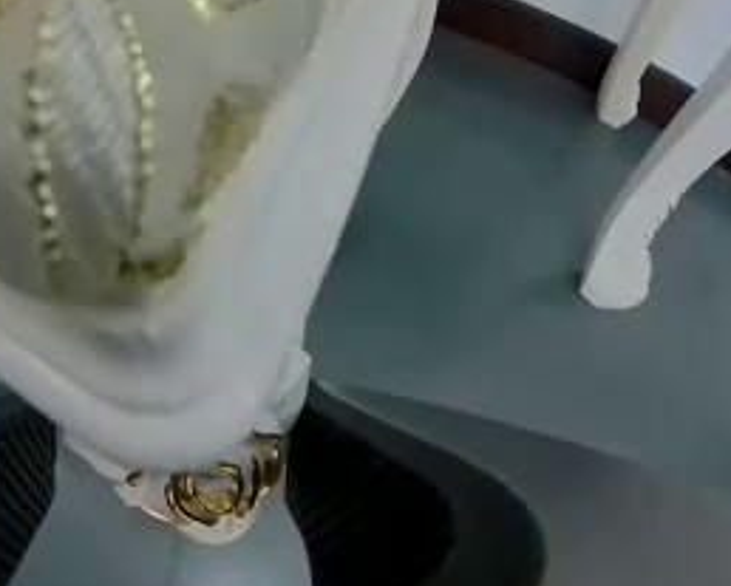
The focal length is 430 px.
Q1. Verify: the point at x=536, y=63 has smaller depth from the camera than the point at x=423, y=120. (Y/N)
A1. N

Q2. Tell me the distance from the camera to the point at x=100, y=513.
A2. 31 centimeters

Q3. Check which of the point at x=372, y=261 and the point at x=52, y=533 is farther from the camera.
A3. the point at x=372, y=261

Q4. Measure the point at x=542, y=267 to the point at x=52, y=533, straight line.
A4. 58 centimeters

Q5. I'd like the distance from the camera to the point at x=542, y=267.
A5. 56 centimeters

